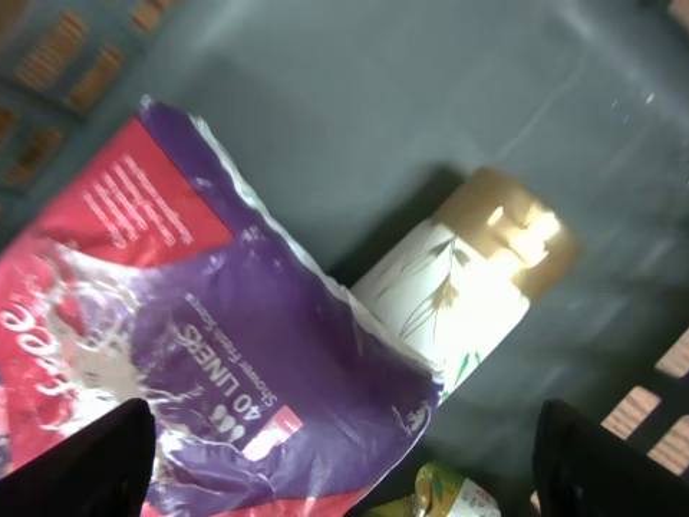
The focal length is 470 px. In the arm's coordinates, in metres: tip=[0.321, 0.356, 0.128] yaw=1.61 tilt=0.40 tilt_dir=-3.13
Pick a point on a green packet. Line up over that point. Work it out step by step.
Green packet: pixel (447, 496)
Going straight down, the gripper lands at: (331, 325)
Error right in the picture ≈ 0.044 m
Error up in the picture ≈ -0.058 m
Picture right, in the arm's axes = (cos(yaw), sin(yaw)) = (cos(1.61), sin(1.61)) = (-0.039, 0.999)
Picture up, in the arm's axes = (-sin(yaw), cos(yaw)) = (-0.999, -0.039)
Move = error right × picture right + error up × picture up = 0.044 × (-0.039, 0.999) + (-0.058) × (-0.999, -0.039) = (0.056, 0.046) m
Target = tip + move = (0.321, 0.356) + (0.056, 0.046) = (0.377, 0.402) m
Length of the move = √(0.056² + 0.046²) = 0.072 m
Lined up before the move (within 0.02 m)? 0.072 ≥ 0.02, so no
